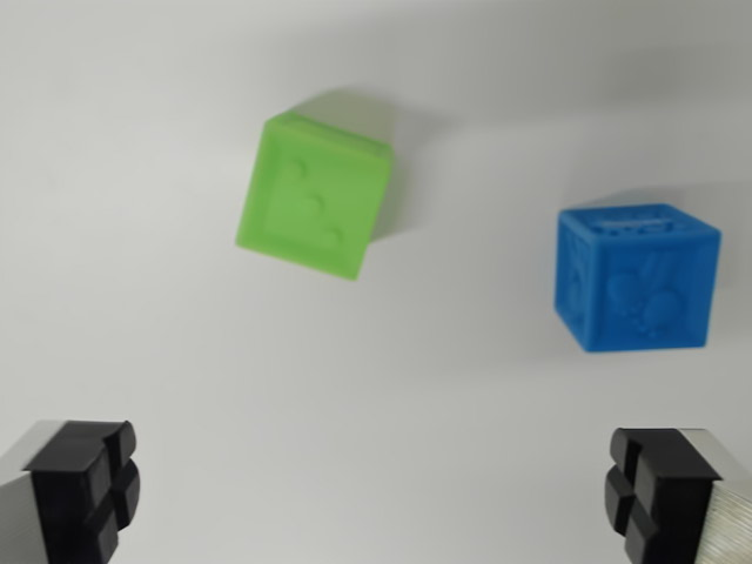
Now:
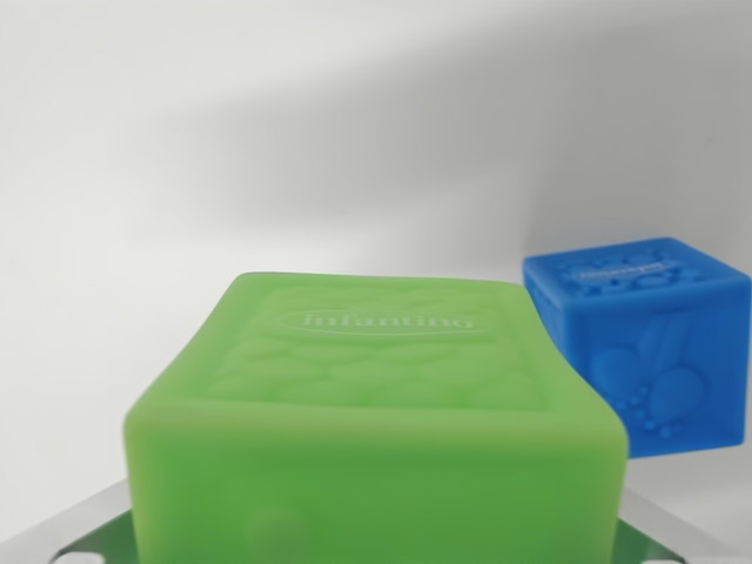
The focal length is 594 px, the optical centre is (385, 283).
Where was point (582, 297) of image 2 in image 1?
[605, 237]
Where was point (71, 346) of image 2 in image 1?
[216, 253]
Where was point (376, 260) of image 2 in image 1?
[451, 205]
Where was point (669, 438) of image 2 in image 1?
[654, 339]
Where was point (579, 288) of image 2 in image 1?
[603, 231]
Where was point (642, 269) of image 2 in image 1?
[646, 222]
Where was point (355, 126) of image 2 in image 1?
[448, 104]
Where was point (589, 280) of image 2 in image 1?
[609, 226]
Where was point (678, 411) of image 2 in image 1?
[663, 320]
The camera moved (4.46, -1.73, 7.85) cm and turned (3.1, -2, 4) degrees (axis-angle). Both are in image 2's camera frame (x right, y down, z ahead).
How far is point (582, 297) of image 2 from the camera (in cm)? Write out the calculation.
Same point in image 1: (605, 237)
Lens distortion: small
Without the rotation = (605, 237) rotated by (-3.1, 2, -4) degrees = (625, 253)
Parallax in y = 253 − 297 = -44 px
Pixels from centre = 253 − 283 = -30 px
Depth = (focal length × move down − pixels from centre × move ahead) / parallax = (594 × (-1.73) − (-30) × 7.85) / (-44) = (-1027.62 − (-235.5)) / (-44) = -792.12 / (-44) = 18.0 cm
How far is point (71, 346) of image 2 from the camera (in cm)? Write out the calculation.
Same point in image 1: (216, 253)
Lens distortion: small
Without the rotation = (216, 253) rotated by (-3.1, 2, -4) degrees = (238, 296)
Parallax in x = 238 − 71 = 167 px
Pixels from centre = 238 − 385 = -147 px
Depth = (focal length × move right − pixels from centre × move ahead) / parallax = (594 × 4.46 − (-147) × 7.85) / 167 = (2649.24 − (-1153.95)) / 167 = 3803.19 / 167 = 22.8 cm
